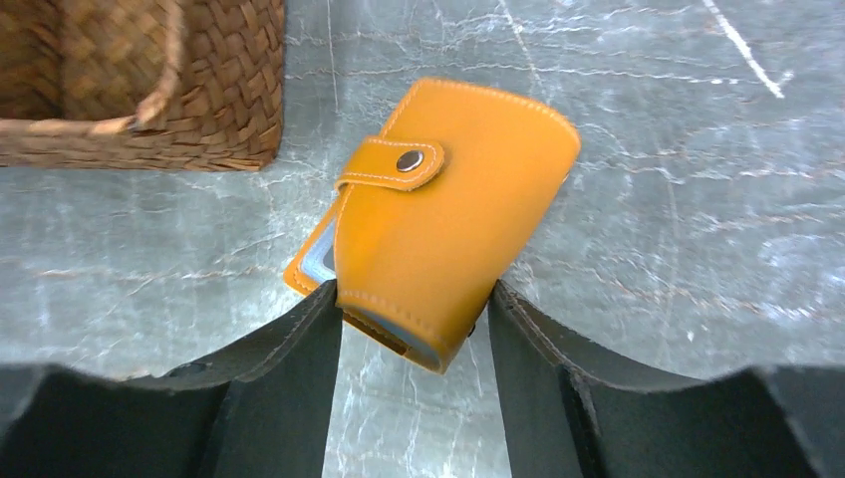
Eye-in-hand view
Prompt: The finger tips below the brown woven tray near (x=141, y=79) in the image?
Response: yes

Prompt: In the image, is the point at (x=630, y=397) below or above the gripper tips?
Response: below

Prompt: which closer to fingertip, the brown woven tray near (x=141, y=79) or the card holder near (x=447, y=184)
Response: card holder

